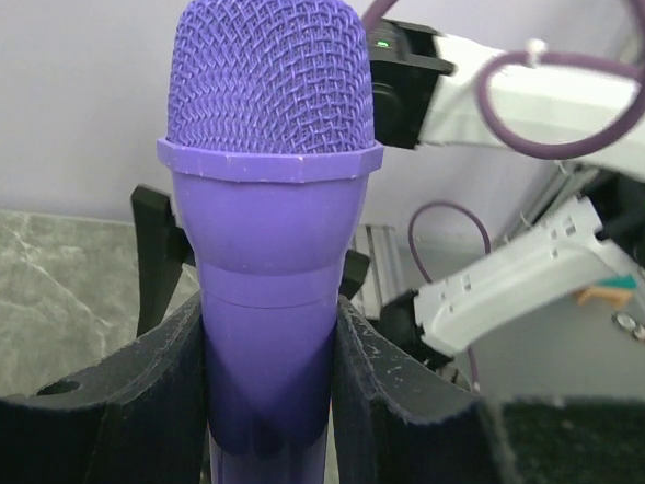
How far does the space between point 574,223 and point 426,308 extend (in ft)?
0.53

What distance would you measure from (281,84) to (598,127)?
294mm

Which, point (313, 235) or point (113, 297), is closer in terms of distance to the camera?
point (313, 235)

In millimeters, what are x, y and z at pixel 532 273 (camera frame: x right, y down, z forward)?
(181, 27, 419)

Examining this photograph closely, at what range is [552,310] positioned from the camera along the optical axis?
0.77m

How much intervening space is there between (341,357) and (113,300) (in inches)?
23.11

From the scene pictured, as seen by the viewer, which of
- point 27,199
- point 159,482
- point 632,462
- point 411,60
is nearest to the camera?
point 632,462

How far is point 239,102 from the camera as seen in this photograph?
0.09 metres

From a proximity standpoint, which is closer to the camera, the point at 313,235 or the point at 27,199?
the point at 313,235

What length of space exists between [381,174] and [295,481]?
2.103 feet

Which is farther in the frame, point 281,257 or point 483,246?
point 483,246

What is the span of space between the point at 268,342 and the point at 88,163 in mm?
680

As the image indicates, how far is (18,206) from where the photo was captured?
0.72m

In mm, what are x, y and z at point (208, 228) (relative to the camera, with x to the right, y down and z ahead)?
(-23, -3, 96)

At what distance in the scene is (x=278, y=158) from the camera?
0.281 feet

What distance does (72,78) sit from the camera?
0.59 metres

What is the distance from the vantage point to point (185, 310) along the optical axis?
0.12 metres

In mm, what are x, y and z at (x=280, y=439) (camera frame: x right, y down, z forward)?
(-11, 50, 118)

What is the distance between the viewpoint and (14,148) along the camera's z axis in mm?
651

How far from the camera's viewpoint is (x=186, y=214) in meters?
0.10

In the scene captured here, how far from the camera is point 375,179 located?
0.74m

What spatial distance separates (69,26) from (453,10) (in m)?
0.46

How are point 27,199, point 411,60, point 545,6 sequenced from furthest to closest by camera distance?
1. point 27,199
2. point 545,6
3. point 411,60
